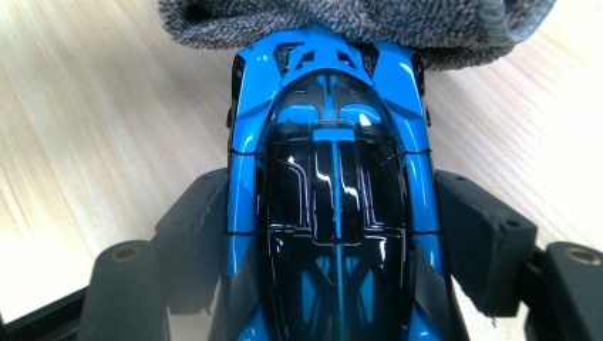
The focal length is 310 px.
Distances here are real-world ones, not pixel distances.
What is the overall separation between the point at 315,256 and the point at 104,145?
15.7 cm

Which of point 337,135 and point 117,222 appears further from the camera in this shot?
point 117,222

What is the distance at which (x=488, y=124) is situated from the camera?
178 millimetres

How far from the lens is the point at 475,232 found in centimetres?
6.8

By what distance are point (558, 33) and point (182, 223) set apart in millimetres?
261

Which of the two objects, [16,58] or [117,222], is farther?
[16,58]

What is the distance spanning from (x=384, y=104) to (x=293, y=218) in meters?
0.042

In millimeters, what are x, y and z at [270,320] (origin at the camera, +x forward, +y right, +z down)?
(74, -7, 36)

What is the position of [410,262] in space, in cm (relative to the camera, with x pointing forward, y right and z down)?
(7.6, 2.7, 2.3)

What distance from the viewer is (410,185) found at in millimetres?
82

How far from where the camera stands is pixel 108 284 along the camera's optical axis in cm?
5.1

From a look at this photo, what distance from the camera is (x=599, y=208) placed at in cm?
15.9

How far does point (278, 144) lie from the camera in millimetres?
84

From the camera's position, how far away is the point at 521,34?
102 mm

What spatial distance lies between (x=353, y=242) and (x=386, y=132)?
31 mm

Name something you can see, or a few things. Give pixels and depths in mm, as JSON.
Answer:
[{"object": "glossy blue toy car", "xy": [330, 185], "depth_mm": 77}]

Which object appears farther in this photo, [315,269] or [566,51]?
[566,51]

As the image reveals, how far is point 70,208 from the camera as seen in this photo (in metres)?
0.162
